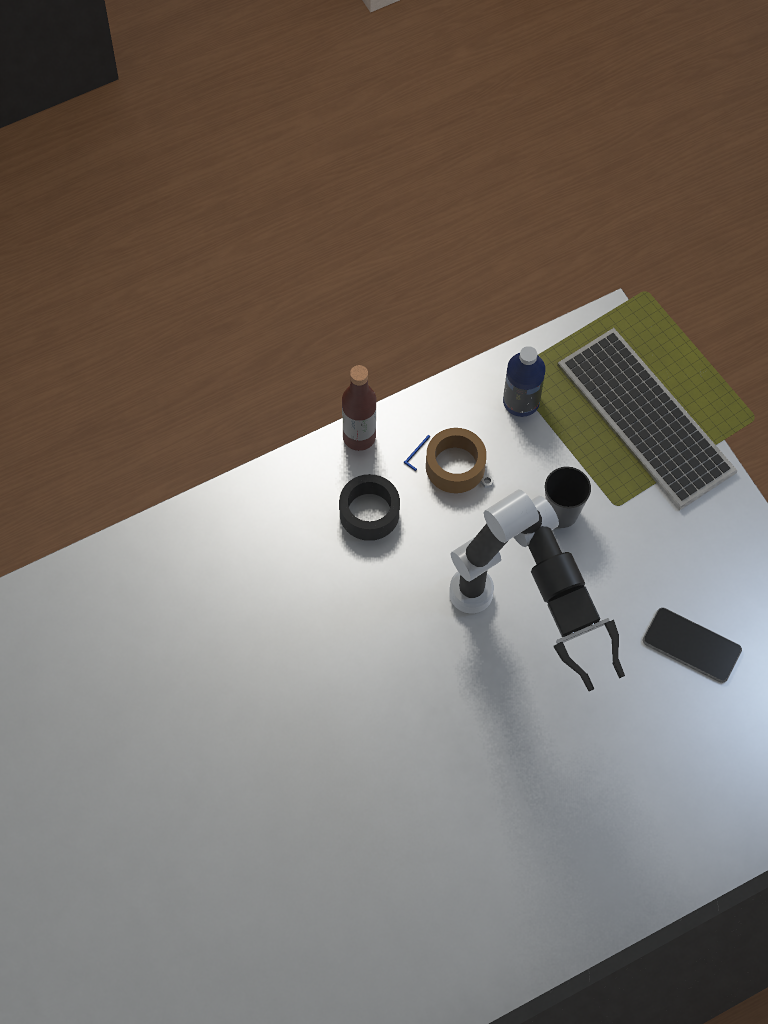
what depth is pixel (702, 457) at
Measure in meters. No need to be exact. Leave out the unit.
3.5
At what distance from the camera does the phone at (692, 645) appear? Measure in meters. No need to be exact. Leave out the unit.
3.3
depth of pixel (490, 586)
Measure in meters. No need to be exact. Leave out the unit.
3.3
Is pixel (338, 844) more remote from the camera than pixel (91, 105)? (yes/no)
no
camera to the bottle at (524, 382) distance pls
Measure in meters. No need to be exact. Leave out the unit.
3.4
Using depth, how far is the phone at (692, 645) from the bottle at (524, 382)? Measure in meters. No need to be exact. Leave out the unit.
0.5
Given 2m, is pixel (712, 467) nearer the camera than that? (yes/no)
no
